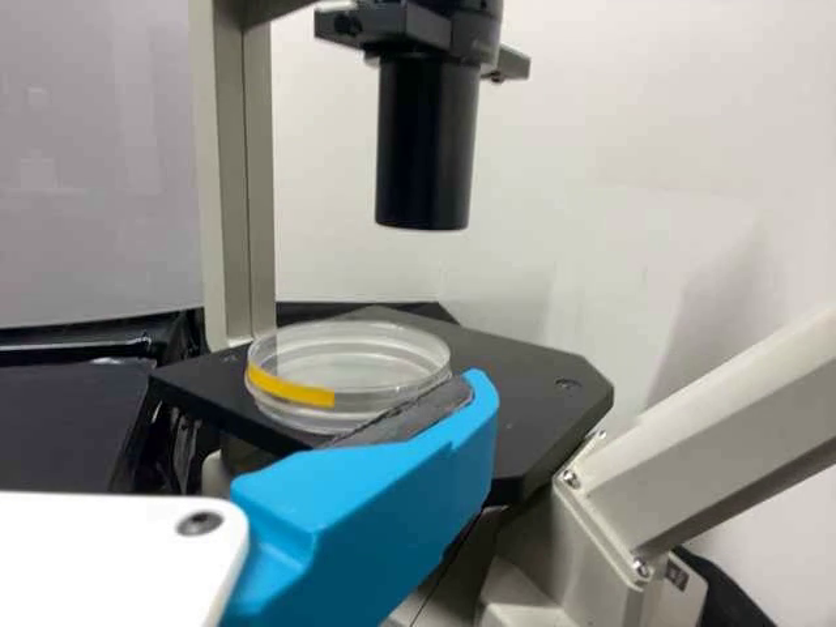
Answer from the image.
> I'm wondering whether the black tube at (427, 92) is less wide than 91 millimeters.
yes
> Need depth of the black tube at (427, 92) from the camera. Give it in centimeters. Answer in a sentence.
In camera coordinates, the black tube at (427, 92) has a depth of 25.4 centimeters.
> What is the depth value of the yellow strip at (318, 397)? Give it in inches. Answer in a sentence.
The distance from the camera to the yellow strip at (318, 397) is 9.2 inches.
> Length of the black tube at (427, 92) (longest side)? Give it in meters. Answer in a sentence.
The real-world length of the black tube at (427, 92) comes to approximately 0.073 meters.
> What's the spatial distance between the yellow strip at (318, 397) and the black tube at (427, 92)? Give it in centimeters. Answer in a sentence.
distance from the yellow strip at (318, 397) to the black tube at (427, 92) is roughly 13.7 centimeters
